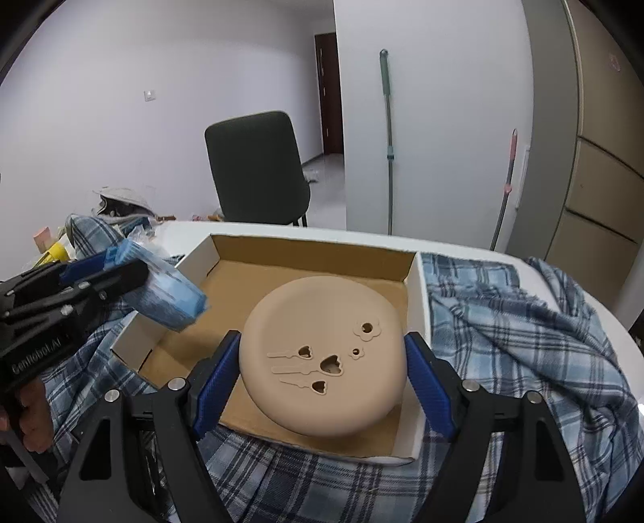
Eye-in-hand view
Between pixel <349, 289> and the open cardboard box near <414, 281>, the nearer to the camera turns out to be pixel <349, 289>.
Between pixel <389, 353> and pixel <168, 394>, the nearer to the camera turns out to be pixel <168, 394>.
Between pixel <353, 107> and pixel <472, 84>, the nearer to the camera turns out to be pixel <472, 84>.
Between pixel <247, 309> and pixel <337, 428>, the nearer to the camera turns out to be pixel <337, 428>.
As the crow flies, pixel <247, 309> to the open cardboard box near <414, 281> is 16 centimetres.
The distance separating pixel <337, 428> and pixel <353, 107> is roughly 128 centimetres.
